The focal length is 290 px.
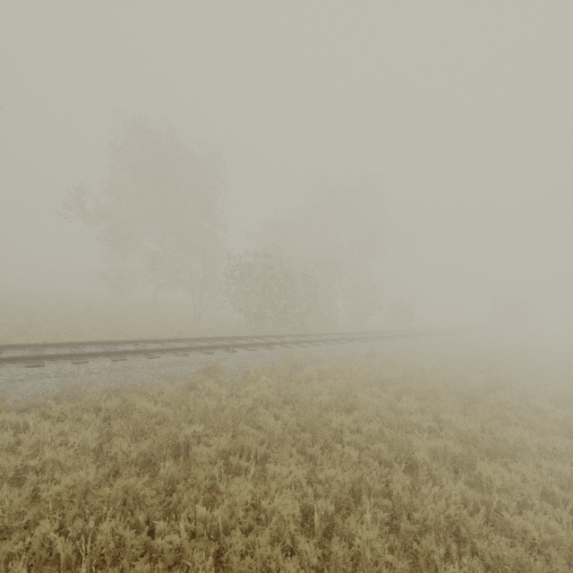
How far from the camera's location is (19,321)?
14.7m

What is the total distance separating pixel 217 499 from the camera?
4.61 m

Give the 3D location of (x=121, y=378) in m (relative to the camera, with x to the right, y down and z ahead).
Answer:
(-4.57, 2.54, 7.93)

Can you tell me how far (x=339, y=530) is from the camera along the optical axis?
3.91 metres

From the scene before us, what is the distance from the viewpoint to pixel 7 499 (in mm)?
3994

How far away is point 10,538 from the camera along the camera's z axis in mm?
3611

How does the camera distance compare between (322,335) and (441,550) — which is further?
(322,335)

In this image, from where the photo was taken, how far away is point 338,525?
12.9ft

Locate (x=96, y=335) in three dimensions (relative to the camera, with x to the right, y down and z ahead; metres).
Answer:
(-8.31, 2.13, 12.51)

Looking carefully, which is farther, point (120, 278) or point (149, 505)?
point (120, 278)

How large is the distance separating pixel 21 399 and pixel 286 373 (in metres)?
7.19

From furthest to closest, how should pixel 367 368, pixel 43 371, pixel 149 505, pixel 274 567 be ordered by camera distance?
pixel 367 368
pixel 43 371
pixel 149 505
pixel 274 567

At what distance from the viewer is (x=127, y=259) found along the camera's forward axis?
29.2 metres

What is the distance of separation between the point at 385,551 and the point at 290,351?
30.1 feet

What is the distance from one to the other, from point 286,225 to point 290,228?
30.9 inches

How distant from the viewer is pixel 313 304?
69.3ft

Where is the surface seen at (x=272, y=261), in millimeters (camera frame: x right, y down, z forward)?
(-932, -1653, 19234)

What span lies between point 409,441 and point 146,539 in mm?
5411

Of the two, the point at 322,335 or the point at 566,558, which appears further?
the point at 322,335

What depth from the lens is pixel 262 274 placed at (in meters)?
18.8

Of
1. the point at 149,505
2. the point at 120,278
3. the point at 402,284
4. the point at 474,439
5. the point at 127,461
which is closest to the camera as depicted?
the point at 149,505
